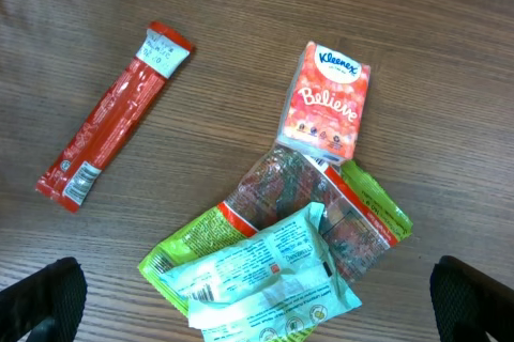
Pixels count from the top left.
Left or right of the gripper: the red stick packet near <64, 183>?

left

Give me the range from the camera to the red stick packet near <64, 183>.

about 25.1 cm

